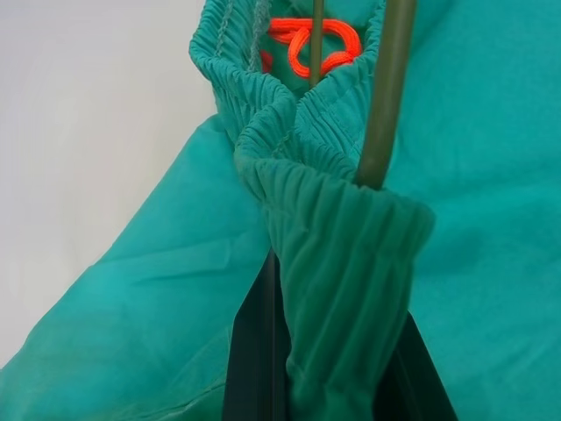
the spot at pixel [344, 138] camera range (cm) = 10
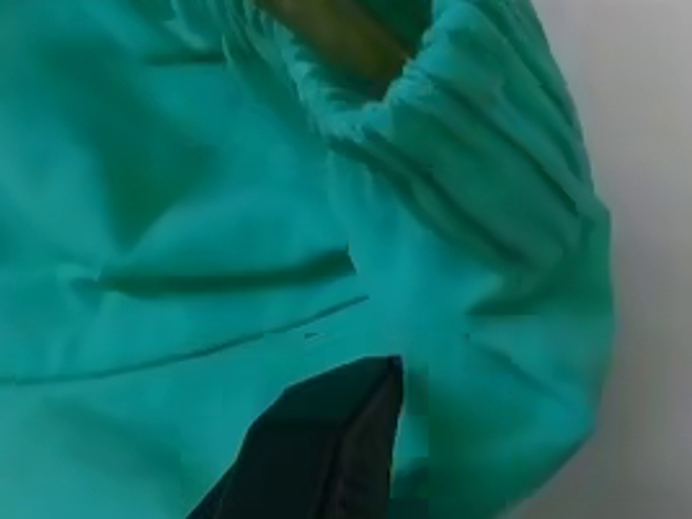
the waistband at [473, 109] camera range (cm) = 8
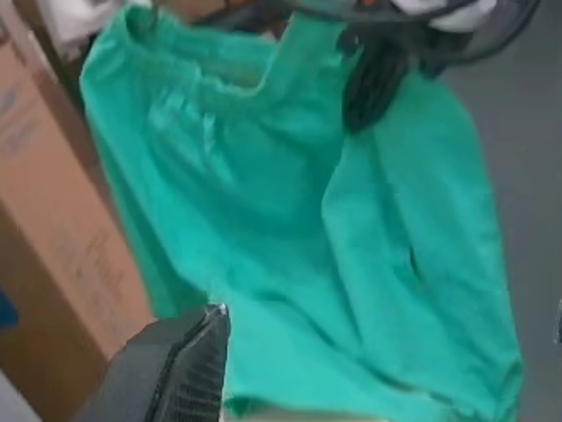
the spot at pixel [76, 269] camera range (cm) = 120
